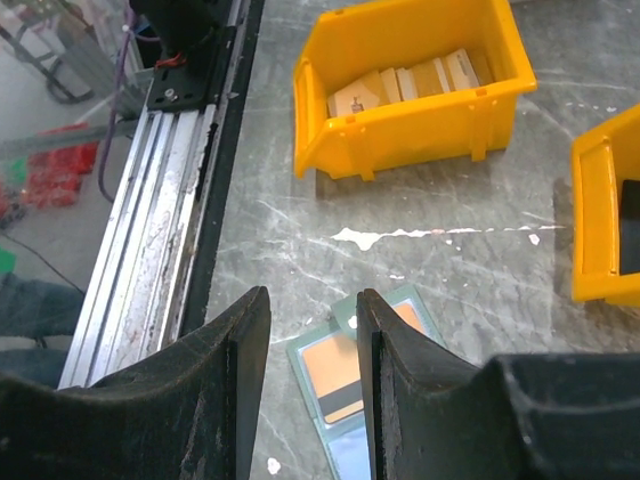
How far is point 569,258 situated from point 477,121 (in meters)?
0.116

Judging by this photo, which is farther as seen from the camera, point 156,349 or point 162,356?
point 156,349

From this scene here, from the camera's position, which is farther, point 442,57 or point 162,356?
point 442,57

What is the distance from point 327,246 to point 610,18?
317 millimetres

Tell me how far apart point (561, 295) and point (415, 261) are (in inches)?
4.02

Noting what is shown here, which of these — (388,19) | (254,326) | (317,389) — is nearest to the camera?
(254,326)

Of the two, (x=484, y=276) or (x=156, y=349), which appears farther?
(x=156, y=349)

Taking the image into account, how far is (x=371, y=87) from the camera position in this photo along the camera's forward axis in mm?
396

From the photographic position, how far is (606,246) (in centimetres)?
26.4

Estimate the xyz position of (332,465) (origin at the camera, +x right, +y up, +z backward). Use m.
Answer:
(0.008, -0.148, -0.291)

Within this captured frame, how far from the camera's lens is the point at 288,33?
0.485m

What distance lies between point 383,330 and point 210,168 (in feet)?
1.204

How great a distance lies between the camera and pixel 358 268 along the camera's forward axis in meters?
0.349

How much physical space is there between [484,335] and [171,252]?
0.887 ft

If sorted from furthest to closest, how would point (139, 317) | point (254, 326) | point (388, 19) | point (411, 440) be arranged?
point (139, 317), point (388, 19), point (254, 326), point (411, 440)

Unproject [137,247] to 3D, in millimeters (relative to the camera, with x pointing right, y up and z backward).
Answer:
(-168, -7, -415)

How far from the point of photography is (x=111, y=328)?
1.264 feet

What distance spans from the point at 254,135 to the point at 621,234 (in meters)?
0.318

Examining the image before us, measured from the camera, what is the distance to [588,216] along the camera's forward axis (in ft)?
0.927

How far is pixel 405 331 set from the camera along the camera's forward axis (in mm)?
105

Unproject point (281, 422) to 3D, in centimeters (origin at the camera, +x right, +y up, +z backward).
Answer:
(-2.7, -12.9, -31.5)

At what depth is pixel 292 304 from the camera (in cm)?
35.1

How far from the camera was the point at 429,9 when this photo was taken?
352mm
